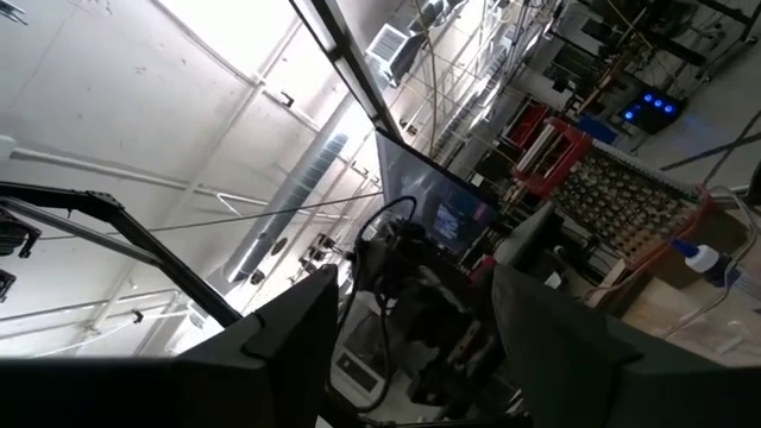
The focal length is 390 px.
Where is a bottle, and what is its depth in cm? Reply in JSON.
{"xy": [706, 260], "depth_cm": 41.2}
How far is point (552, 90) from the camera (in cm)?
518.2
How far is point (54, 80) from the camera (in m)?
1.966
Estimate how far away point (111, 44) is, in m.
2.083
